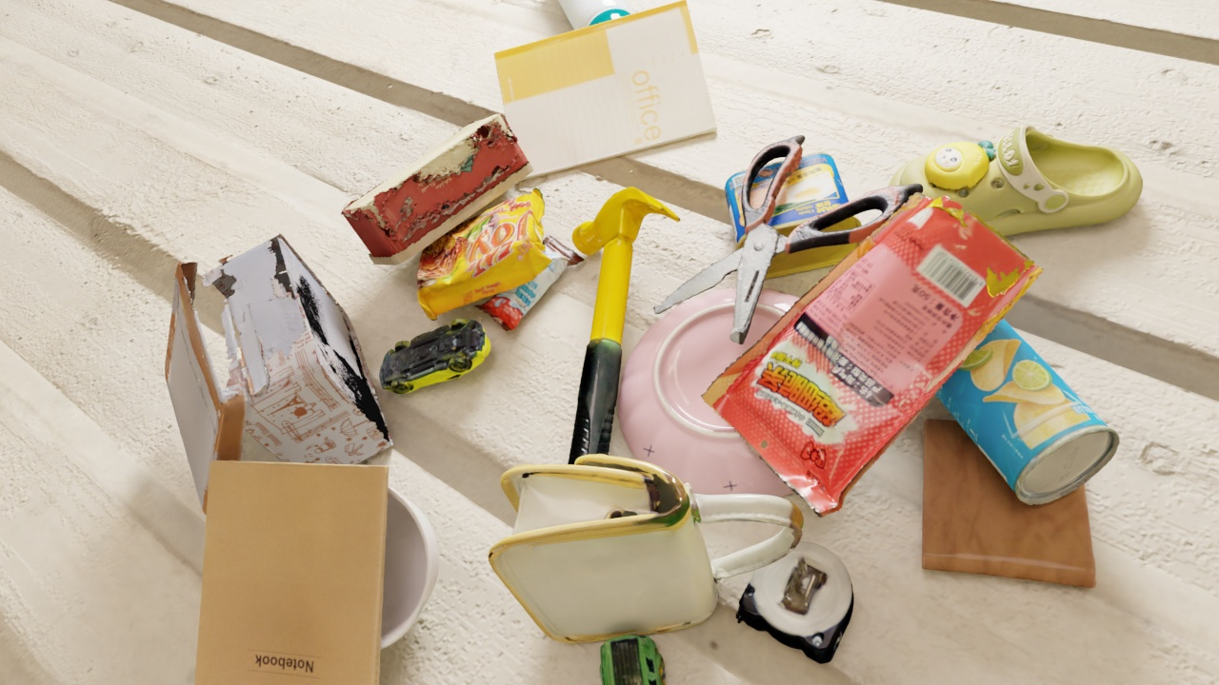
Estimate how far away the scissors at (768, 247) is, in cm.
67.5
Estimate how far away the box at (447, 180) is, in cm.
81.8
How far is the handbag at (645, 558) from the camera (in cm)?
53.8
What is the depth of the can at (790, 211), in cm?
73.7
